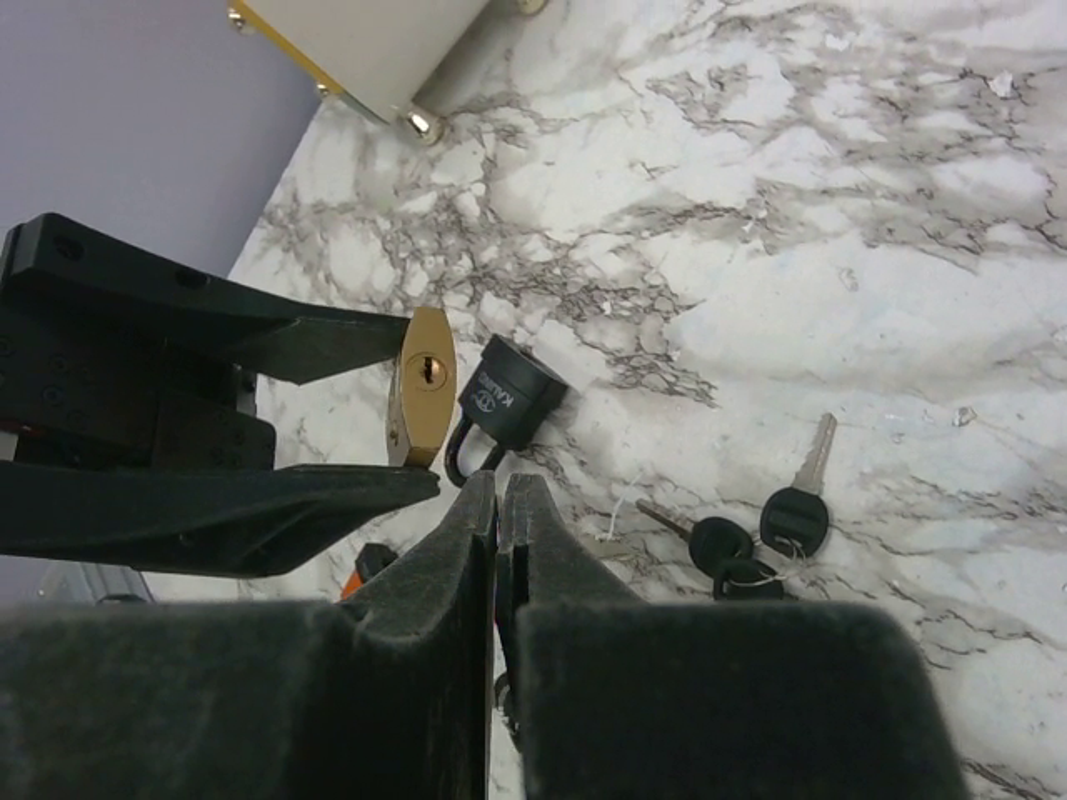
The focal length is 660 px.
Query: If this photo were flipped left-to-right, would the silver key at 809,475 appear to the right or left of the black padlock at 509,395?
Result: left
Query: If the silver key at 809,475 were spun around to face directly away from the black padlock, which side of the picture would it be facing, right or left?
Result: right
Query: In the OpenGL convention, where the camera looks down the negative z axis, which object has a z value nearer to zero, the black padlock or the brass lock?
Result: the brass lock
